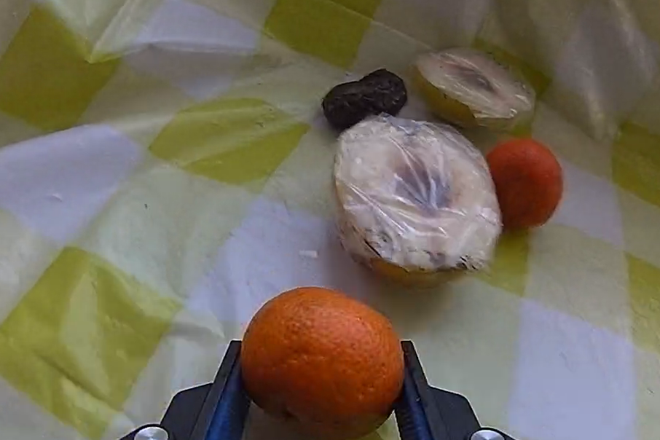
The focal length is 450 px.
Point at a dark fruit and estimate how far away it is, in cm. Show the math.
Pixel: (380, 91)
Edges: (323, 113), (405, 86)
Size in pixels = √((405 - 323)² + (113 - 86)²) = 86 px
Actual size ≈ 4.1 cm
Distance from the camera = focal length · actual size / size in pixels = 450 · 4.1 / 86 = 21.5 cm
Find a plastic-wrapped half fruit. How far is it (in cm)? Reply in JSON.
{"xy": [413, 186], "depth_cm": 14.9}
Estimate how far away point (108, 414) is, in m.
0.12
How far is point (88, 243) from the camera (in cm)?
15.2
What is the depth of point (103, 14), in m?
0.19
